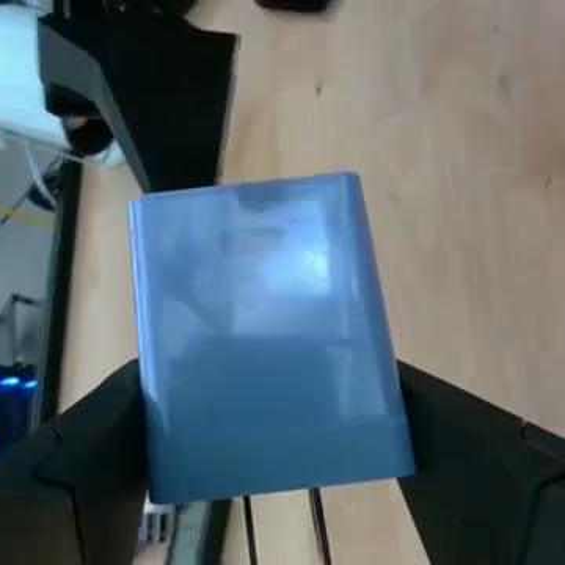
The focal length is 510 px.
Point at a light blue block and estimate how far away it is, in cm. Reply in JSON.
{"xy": [270, 383], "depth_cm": 8.6}
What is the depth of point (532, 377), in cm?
17.5
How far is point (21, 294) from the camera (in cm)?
333.1
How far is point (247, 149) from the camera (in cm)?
33.7
